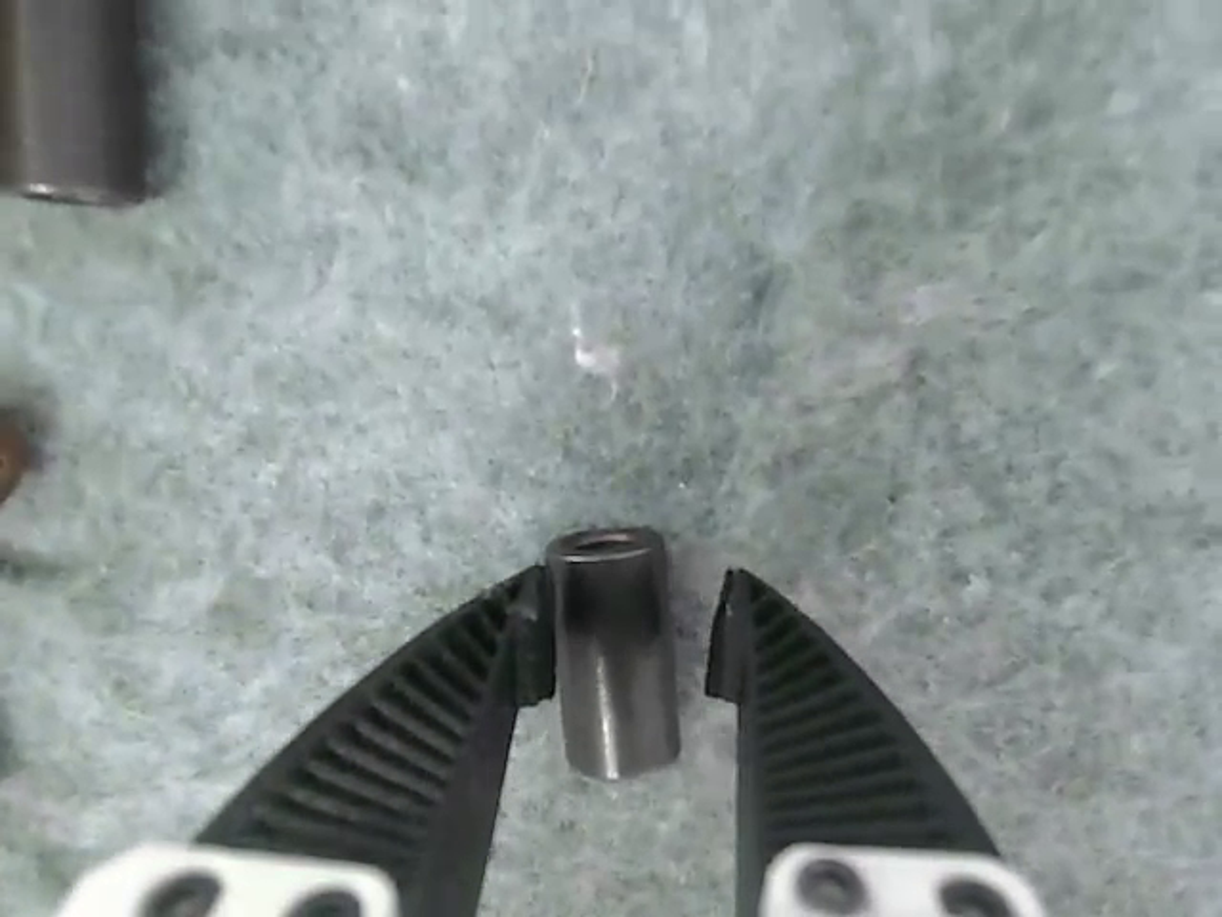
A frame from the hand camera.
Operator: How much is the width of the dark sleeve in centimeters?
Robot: 1.7
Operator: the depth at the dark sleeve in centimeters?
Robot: 12.0
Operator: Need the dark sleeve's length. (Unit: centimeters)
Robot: 3.5
